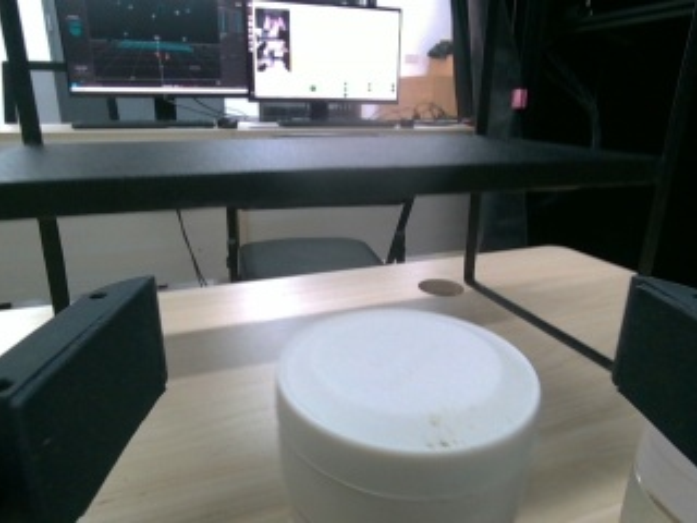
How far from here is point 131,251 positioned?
1.419 metres

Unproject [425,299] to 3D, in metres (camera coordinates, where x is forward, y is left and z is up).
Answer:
(0.486, -0.078, -0.039)

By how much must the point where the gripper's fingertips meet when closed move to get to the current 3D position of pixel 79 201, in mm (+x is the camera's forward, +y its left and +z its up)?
(63, 109, 30)

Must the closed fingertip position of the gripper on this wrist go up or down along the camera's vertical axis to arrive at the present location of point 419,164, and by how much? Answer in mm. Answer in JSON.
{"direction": "up", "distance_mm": 55}

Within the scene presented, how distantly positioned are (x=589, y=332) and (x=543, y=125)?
4.058ft

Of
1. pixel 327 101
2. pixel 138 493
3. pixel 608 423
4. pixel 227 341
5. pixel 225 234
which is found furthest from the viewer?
pixel 327 101

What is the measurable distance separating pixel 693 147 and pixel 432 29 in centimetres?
235.0

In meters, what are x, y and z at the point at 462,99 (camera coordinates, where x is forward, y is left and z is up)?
(1.837, -0.440, 0.627)

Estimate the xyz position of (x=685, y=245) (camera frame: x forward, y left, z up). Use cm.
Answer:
(122.7, -86.5, 4.2)

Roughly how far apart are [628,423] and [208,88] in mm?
1702

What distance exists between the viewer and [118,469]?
0.241 meters

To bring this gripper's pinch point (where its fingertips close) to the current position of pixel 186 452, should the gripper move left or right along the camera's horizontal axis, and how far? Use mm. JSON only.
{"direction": "left", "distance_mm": 96}

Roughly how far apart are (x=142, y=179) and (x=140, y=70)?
5.373 feet

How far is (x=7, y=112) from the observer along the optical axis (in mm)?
1844

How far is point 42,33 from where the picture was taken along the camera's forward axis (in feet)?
8.142

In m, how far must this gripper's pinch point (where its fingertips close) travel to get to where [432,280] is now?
0.440

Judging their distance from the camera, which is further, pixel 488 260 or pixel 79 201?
pixel 488 260

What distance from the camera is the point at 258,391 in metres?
0.318

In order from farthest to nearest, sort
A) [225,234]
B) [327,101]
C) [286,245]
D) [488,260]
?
[327,101]
[225,234]
[286,245]
[488,260]

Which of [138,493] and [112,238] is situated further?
[112,238]

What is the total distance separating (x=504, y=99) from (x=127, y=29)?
122.9cm

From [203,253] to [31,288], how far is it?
19.26 inches

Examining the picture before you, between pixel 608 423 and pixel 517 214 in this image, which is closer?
pixel 608 423

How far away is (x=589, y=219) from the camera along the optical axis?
150.5cm

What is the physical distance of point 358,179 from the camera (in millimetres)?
220

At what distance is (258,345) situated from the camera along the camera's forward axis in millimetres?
385

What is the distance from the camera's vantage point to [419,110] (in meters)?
2.222
